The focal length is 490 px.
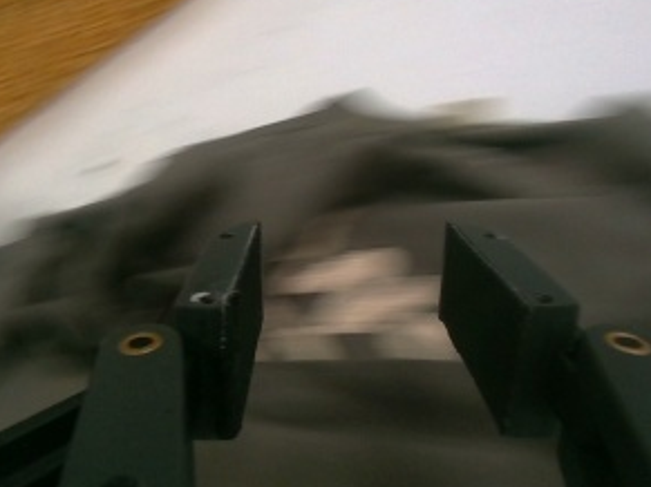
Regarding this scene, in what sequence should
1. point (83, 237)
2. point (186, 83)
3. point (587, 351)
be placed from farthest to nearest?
point (186, 83) → point (83, 237) → point (587, 351)

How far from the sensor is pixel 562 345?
7.6 centimetres

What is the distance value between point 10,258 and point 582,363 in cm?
23.8

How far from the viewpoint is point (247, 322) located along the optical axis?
0.289ft

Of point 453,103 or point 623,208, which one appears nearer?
point 623,208

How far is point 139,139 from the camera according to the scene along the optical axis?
0.278 m

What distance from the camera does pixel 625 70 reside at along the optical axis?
0.217m

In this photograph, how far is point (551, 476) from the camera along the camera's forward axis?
0.098m

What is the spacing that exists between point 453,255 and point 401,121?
13.6cm

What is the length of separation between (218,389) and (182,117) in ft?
0.786

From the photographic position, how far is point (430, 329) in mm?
155

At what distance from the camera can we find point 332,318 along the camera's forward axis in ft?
0.556

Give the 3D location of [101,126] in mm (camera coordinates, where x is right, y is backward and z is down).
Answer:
(-142, -300, -74)

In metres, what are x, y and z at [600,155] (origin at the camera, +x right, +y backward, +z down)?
(0.105, -0.189, -0.034)

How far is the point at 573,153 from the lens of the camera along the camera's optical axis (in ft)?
0.634

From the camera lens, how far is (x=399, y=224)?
19.0 centimetres

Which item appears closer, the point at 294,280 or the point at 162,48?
the point at 294,280

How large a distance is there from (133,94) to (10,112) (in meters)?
0.091

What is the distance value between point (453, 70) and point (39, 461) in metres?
0.243

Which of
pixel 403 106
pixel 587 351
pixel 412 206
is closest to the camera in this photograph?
pixel 587 351

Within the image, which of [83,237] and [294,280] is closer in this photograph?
[294,280]

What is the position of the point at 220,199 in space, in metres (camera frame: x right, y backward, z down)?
(-0.047, -0.215, -0.019)
